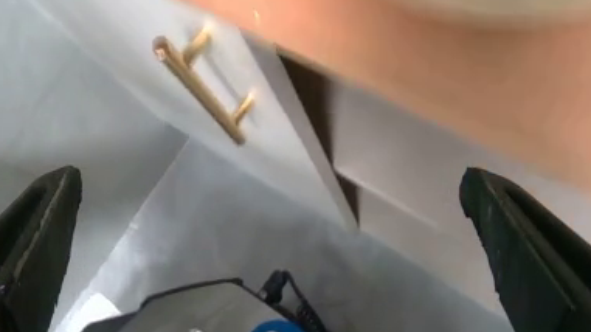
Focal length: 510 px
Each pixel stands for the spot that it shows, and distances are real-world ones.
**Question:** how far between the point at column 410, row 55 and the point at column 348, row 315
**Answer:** Roughly 0.747 m in a straight line.

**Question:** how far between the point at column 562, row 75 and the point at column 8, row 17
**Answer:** Roughly 0.634 m in a straight line.

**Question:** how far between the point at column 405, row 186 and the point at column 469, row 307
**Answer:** Roughly 0.411 m in a straight line.

